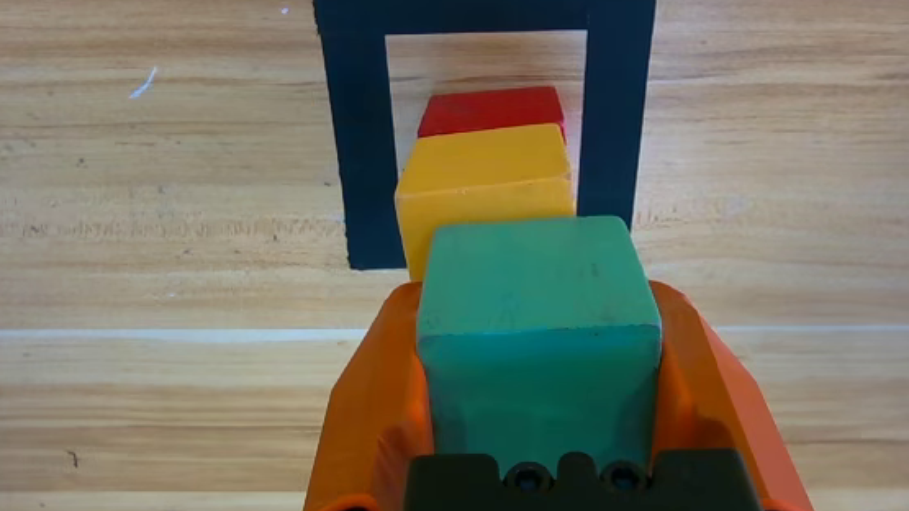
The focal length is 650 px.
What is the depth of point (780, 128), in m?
0.212
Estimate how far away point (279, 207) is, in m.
0.227
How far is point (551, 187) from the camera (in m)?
0.137
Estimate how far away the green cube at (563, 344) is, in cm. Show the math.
Actual size ≈ 4.1 cm
Endpoints: (420, 354), (660, 338)
Apparent size = √((660 − 420)² + (354 − 338)²) = 241 px
Depth = focal length × actual size ÷ apparent size = 650 × 4.1 ÷ 241 = 11.1 cm
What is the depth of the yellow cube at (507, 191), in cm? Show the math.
Actual size ≈ 3.7 cm
Endpoints: (398, 213), (569, 179)
Apparent size = √((569 − 398)² + (213 − 179)²) = 174 px
Depth = focal length × actual size ÷ apparent size = 650 × 3.7 ÷ 174 = 13.8 cm
